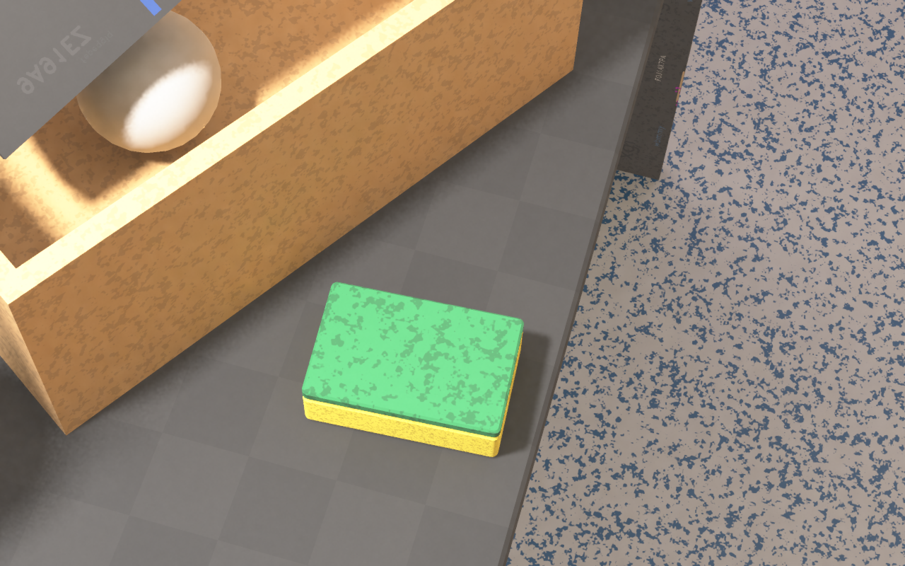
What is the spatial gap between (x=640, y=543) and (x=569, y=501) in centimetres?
8.0

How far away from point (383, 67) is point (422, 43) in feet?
0.069

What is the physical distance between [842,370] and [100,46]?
1205mm

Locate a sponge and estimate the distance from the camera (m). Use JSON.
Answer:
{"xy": [413, 368], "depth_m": 0.717}

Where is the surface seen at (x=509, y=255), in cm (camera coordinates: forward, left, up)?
(77.7, -2.6, 1.3)

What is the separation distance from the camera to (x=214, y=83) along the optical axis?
0.767 metres

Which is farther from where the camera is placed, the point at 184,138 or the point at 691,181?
the point at 691,181

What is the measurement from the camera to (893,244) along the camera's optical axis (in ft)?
6.019

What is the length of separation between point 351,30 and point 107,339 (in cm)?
22.3

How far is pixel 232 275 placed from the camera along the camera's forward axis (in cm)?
73.1

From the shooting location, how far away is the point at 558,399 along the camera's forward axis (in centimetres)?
173.7

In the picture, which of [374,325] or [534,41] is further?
[534,41]

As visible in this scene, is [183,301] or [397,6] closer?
[183,301]

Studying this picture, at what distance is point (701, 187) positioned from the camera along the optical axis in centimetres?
186.5

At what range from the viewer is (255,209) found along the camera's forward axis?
27.71 inches

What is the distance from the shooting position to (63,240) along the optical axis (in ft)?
2.091

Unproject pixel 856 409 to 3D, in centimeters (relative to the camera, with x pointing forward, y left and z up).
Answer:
(173.8, -41.6, -13.0)

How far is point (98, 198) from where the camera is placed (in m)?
0.783
